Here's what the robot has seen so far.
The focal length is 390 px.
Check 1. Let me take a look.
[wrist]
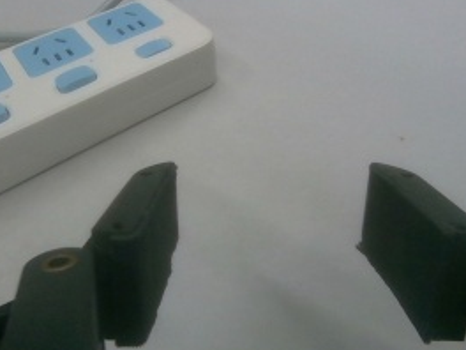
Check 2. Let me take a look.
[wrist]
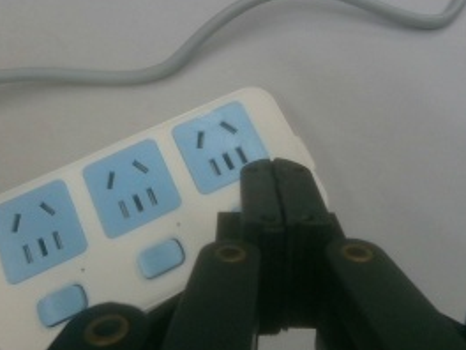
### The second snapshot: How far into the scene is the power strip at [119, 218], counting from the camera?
About 0.161m

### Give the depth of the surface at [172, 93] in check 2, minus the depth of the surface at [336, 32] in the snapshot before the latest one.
-0.039m

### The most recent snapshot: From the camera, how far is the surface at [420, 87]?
About 0.211m

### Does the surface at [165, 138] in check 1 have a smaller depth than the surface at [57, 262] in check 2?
Nope

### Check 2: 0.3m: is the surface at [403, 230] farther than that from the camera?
Nope

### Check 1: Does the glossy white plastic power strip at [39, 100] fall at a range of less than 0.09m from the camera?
Nope

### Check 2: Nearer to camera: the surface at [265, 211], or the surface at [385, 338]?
The surface at [385, 338]

